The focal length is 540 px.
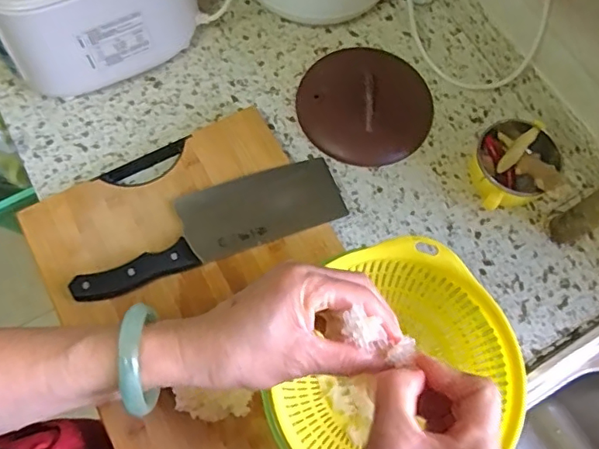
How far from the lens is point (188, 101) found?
2.233 ft

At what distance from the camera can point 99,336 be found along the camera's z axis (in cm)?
32.4

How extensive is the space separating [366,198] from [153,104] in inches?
11.41

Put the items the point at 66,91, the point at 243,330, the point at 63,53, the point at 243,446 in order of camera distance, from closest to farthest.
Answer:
the point at 243,330, the point at 243,446, the point at 63,53, the point at 66,91

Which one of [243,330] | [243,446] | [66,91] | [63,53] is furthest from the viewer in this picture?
[66,91]

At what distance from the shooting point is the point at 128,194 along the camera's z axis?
0.607 m

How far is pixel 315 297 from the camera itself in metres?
0.322

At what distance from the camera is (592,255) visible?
0.627 meters

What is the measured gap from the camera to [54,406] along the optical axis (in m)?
0.325

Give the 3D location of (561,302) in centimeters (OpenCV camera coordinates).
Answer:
(29.2, 8.7, 60.7)

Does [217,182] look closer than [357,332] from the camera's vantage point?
No

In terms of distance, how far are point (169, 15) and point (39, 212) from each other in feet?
0.865

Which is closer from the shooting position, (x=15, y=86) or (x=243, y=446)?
(x=243, y=446)

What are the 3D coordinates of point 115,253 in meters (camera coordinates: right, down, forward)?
(-0.195, 0.030, 0.582)

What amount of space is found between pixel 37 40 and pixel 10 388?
15.58 inches

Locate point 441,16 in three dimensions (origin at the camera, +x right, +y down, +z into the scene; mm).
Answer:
(195, -287, 742)

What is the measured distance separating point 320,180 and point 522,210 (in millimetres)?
245

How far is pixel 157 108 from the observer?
2.220 ft

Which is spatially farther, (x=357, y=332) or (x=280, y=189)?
(x=280, y=189)

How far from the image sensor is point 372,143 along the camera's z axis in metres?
0.655

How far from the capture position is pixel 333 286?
32.7 centimetres

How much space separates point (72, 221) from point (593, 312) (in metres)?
0.580

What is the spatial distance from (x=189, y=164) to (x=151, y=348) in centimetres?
33.9
